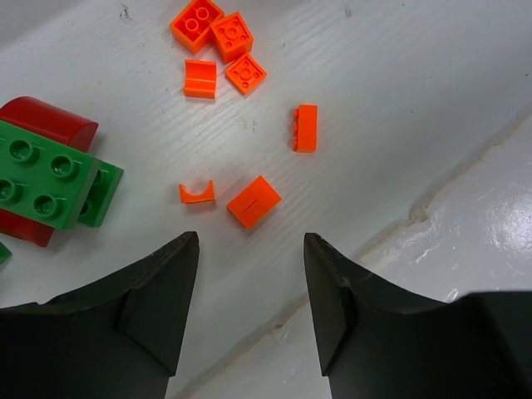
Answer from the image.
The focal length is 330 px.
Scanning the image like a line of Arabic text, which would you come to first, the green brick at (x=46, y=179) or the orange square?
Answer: the orange square
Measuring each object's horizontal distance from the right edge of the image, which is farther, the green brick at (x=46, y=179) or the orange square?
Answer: the green brick
